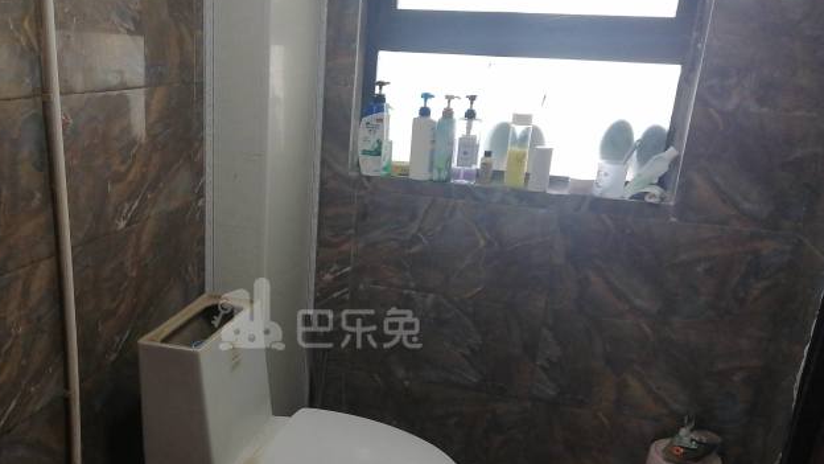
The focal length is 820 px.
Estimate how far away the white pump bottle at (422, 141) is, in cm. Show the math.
Edges: (425, 92), (419, 180)
Actual size ≈ 25.8 cm
Size in pixels = sqrt((425 - 419)^2 + (180 - 92)^2) = 88 px
Depth = focal length * actual size / size in pixels = 820 * 25.8 / 88 = 240.4 cm
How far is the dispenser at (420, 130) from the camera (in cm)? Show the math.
Edges: (426, 92), (419, 180)
Actual size ≈ 25.7 cm
Size in pixels = sqrt((426 - 419)^2 + (180 - 92)^2) = 88 px
Depth = focal length * actual size / size in pixels = 820 * 25.7 / 88 = 239.5 cm
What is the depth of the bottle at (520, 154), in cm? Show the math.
Edges: (523, 113), (513, 187)
Actual size ≈ 21.2 cm
Size in pixels = sqrt((523 - 513)^2 + (187 - 113)^2) = 75 px
Depth = focal length * actual size / size in pixels = 820 * 21.2 / 75 = 231.8 cm
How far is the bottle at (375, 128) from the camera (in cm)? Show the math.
Edges: (377, 81), (377, 176)
Actual size ≈ 28.1 cm
Size in pixels = 176 - 81 = 95 px
Depth = focal length * actual size / size in pixels = 820 * 28.1 / 95 = 242.5 cm
